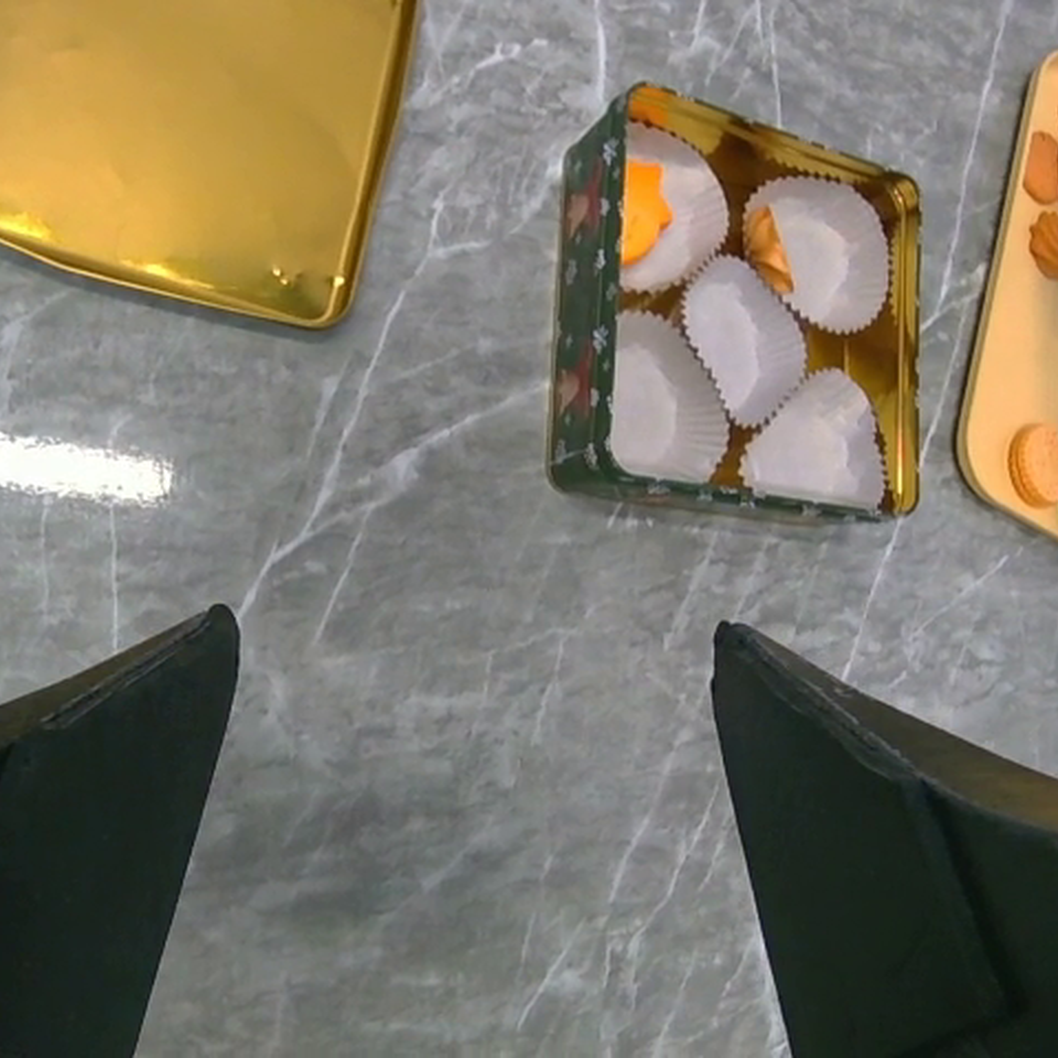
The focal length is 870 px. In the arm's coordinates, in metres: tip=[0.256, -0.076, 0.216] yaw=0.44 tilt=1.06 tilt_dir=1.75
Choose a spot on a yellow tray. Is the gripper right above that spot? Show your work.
Yellow tray: at (188, 153)
Spot straight below the gripper: (273, 638)
Gap right in the image ~ -0.042 m
Gap up in the image ~ 0.187 m
Image right, in the arm's axes = (cos(yaw), sin(yaw)) = (cos(0.44), sin(0.44)) = (0.905, 0.426)
Image up, in the arm's axes = (-sin(yaw), cos(yaw)) = (-0.426, 0.905)
Move = gap right * image right + gap up * image up = -0.042 * (0.905, 0.426) + 0.187 * (-0.426, 0.905) = (-0.118, 0.151) m
New position = tip + move = (0.256, -0.076) + (-0.118, 0.151) = (0.138, 0.075) m
Length of the move = sqrt((-0.118)**2 + 0.151**2) = 0.192 m
Lined up (within 0.02 m)? 0.192 >= 0.02, so no
